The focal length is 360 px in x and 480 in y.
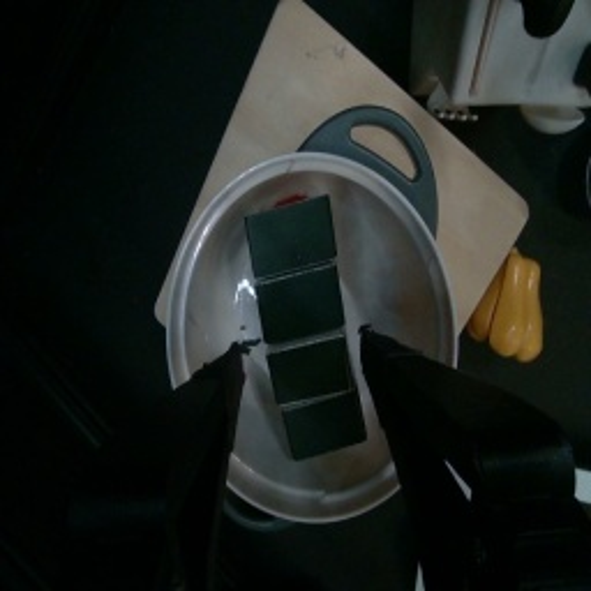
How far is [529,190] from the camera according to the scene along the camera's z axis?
27.2 centimetres

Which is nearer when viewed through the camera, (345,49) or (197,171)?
(345,49)

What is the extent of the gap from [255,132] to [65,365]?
27.4 cm

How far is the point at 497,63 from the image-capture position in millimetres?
174

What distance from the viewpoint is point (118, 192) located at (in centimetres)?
30.8

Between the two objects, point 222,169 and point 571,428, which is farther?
point 571,428

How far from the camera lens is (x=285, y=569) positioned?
347mm

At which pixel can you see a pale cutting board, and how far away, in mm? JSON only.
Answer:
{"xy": [308, 65], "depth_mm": 177}

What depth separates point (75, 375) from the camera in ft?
1.117

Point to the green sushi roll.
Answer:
(298, 296)

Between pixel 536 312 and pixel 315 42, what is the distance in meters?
0.217

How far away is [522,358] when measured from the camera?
266 millimetres

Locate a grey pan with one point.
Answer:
(405, 262)

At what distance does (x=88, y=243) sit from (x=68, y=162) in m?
0.054

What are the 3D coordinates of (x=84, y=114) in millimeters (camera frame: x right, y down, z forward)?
(-178, -116, 301)

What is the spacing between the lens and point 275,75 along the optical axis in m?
0.179

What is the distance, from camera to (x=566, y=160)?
267 mm

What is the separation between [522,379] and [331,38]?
0.835 ft

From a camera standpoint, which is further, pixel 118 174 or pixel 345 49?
pixel 118 174

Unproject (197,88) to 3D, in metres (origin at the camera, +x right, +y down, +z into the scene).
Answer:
(-0.079, -0.125, 0.287)
